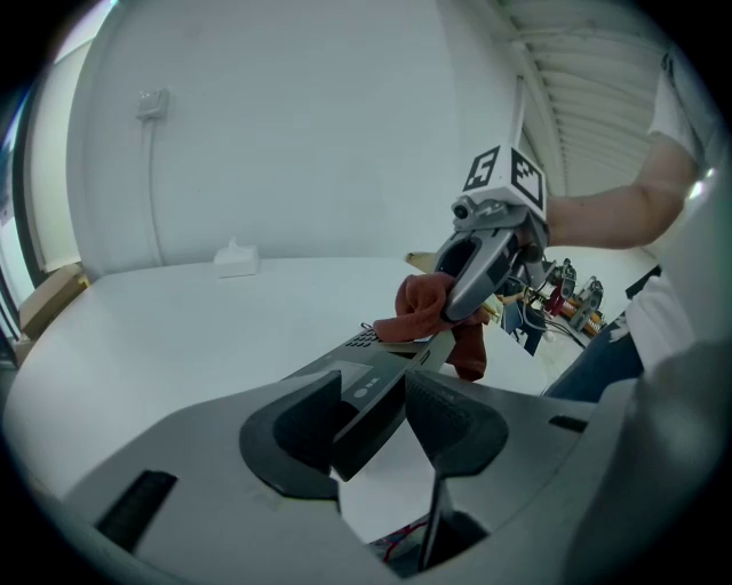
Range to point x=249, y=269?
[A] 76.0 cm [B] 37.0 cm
B
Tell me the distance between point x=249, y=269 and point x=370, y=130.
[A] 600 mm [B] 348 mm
A
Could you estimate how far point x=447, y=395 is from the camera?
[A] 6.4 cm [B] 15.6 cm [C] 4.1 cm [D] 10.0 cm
A
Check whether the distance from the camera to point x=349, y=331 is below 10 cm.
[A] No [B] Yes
A
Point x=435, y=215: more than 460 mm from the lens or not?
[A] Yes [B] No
A
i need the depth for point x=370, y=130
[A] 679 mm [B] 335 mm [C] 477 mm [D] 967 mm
C
